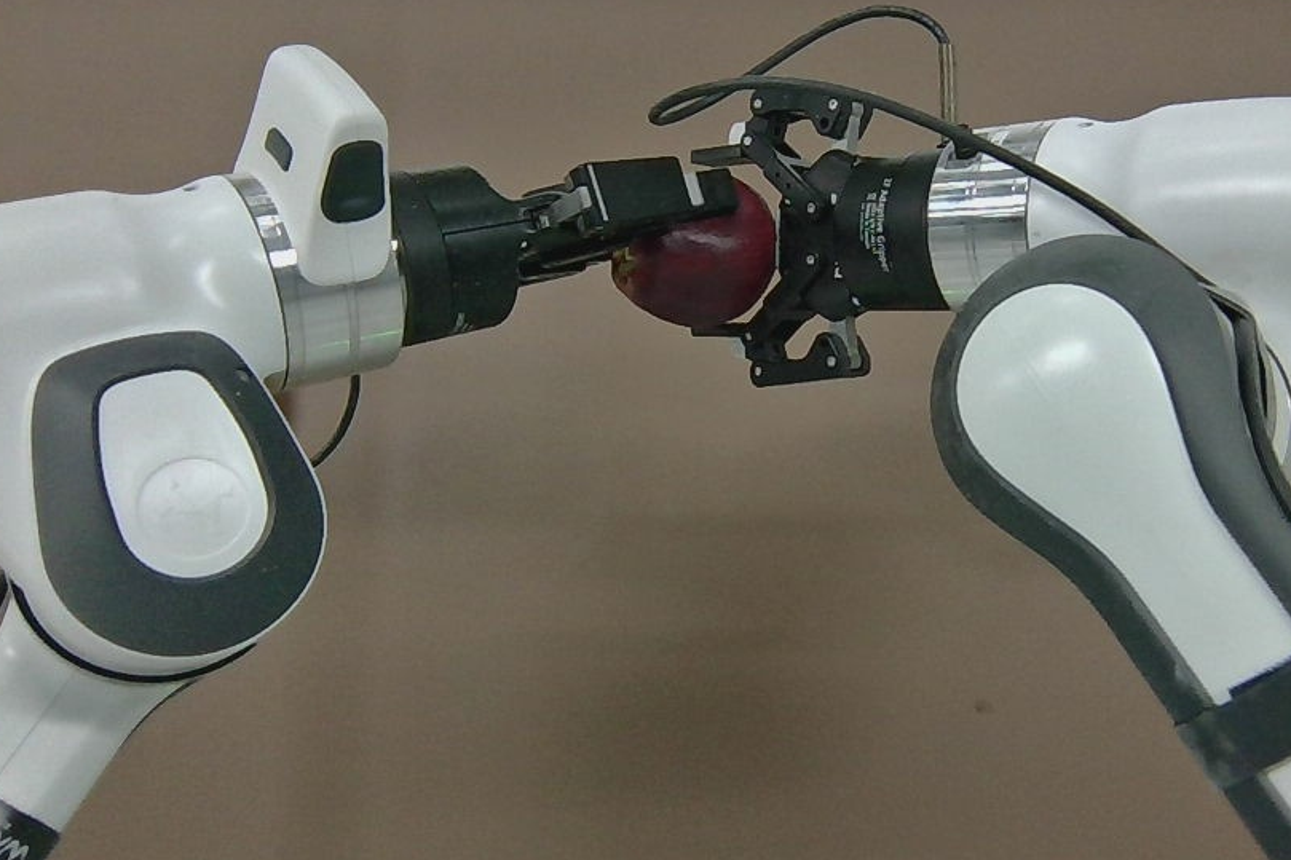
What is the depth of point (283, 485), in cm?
38.3
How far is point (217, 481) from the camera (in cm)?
36.9
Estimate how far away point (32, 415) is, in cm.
35.7
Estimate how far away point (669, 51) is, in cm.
92.7
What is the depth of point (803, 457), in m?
0.881
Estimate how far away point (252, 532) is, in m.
0.375
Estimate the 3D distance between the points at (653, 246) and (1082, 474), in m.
0.276
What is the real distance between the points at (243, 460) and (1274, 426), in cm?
36.1
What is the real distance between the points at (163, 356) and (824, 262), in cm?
29.2
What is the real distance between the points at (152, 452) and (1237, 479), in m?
0.342
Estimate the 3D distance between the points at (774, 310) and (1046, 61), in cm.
49.1
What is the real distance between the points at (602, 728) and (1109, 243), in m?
0.632
